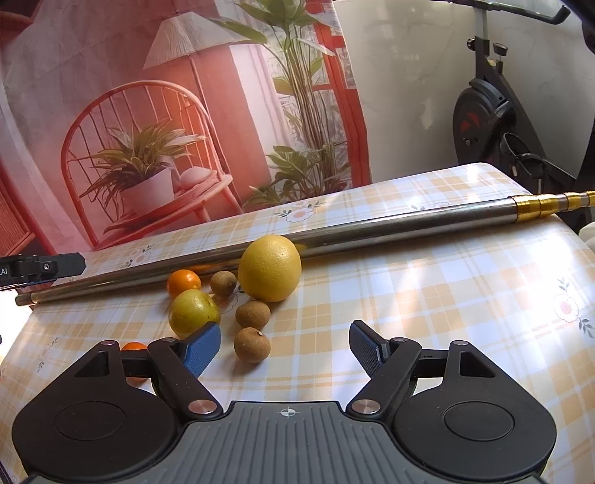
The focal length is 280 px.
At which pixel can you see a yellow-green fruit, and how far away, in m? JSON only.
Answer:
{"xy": [193, 312], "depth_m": 0.219}

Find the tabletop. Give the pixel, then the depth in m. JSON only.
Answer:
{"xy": [428, 298], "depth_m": 0.204}

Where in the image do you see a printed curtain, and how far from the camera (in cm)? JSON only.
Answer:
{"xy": [167, 112], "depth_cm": 55.3}

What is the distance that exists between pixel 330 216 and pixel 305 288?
125mm

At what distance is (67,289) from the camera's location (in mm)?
372

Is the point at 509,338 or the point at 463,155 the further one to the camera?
the point at 463,155

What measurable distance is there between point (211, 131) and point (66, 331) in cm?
56.2

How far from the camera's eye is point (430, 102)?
1.013 meters

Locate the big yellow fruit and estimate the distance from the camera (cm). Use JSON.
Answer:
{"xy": [270, 267], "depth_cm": 22.8}

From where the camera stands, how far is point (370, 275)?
243 millimetres

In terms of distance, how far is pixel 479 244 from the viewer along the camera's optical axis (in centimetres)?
22.6

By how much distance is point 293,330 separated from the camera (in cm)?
22.2

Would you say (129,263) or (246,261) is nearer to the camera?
(246,261)

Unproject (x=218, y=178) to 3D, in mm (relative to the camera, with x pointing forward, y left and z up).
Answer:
(706, 179, 222)

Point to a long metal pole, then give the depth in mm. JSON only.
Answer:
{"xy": [335, 233], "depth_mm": 265}

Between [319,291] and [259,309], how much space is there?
0.059 m

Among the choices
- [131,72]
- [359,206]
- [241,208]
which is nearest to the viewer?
[359,206]

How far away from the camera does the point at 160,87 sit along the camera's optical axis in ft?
1.684

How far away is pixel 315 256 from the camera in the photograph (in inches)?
10.96

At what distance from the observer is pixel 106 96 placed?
456mm

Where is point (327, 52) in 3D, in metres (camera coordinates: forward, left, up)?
(0.655, -0.124, 0.629)

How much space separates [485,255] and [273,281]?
0.201 metres

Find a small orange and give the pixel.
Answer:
(183, 283)
